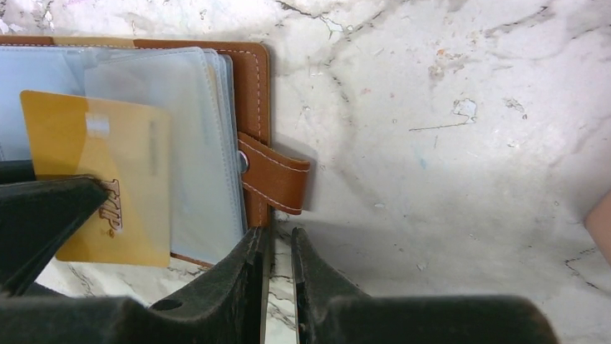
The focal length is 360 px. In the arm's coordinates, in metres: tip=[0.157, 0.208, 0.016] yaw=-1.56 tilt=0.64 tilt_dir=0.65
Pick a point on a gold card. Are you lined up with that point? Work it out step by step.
Gold card: at (97, 137)
Spot straight below the gripper: (285, 229)
Error right in the picture ≈ -0.071 m
Error up in the picture ≈ 0.039 m
Picture right, in the arm's axes = (cos(yaw), sin(yaw)) = (cos(-1.56), sin(-1.56)) = (0.011, -1.000)
Picture up, in the arm's axes = (-sin(yaw), cos(yaw)) = (1.000, 0.011)
Move = error right * picture right + error up * picture up = -0.071 * (0.011, -1.000) + 0.039 * (1.000, 0.011) = (0.038, 0.071) m
New position = tip + move = (0.157, 0.208) + (0.038, 0.071) = (0.195, 0.279) m
Distance to move = sqrt(0.038^2 + 0.071^2) = 0.081 m
Lined up (within 0.02 m)? 0.081 >= 0.02, so no
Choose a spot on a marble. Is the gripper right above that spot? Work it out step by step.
Marble: at (457, 103)
Spot straight below the gripper: (285, 229)
Error right in the picture ≈ 0.061 m
Error up in the picture ≈ 0.055 m
Picture right, in the arm's axes = (cos(yaw), sin(yaw)) = (cos(-1.56), sin(-1.56)) = (0.011, -1.000)
Picture up, in the arm's axes = (-sin(yaw), cos(yaw)) = (1.000, 0.011)
Move = error right * picture right + error up * picture up = 0.061 * (0.011, -1.000) + 0.055 * (1.000, 0.011) = (0.056, -0.060) m
New position = tip + move = (0.157, 0.208) + (0.056, -0.060) = (0.213, 0.148) m
Distance to move = sqrt(0.056^2 + (-0.060)^2) = 0.082 m
Lined up (within 0.02 m)? 0.082 >= 0.02, so no
